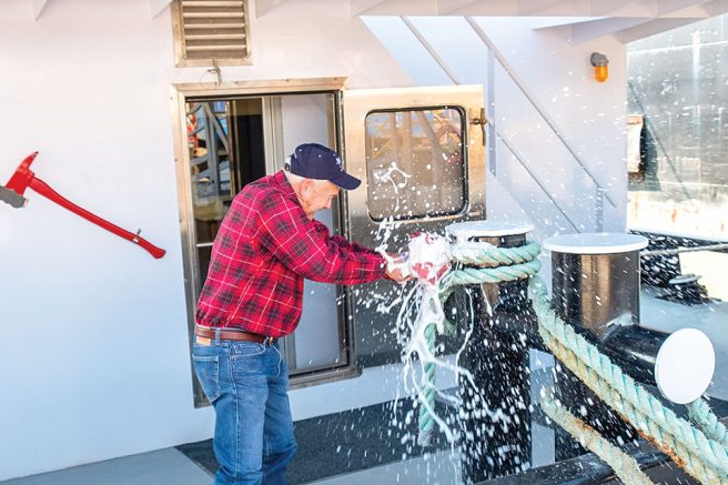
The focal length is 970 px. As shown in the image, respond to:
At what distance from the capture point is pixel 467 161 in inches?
250

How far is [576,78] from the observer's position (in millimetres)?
7149

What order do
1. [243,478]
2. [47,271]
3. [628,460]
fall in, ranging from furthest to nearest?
[47,271] > [243,478] > [628,460]

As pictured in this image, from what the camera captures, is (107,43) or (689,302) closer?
(107,43)

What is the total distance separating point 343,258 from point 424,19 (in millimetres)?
3806

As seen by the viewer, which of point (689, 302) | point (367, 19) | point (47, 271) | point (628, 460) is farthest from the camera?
point (689, 302)

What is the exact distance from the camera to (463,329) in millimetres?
2820

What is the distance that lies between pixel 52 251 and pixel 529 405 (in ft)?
10.8

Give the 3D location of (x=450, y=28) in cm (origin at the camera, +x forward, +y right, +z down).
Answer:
(683, 60, -150)

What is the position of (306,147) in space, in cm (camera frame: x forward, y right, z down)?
(362, -21, -36)

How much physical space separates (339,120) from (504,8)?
4.28ft

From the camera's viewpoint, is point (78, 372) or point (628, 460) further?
point (78, 372)

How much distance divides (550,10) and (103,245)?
10.3 feet

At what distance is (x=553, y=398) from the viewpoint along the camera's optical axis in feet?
9.06

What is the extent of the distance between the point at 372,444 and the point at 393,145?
1859 mm

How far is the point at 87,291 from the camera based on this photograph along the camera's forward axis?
5395mm

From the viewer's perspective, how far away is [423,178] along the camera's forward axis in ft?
20.6

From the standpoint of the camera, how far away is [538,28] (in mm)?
7022

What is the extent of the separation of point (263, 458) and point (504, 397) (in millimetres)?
1448

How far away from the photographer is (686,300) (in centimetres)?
933

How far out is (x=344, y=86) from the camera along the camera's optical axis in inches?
236

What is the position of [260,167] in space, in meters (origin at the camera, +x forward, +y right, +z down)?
(6.60, -0.71, -0.52)

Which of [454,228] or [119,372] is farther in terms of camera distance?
[119,372]
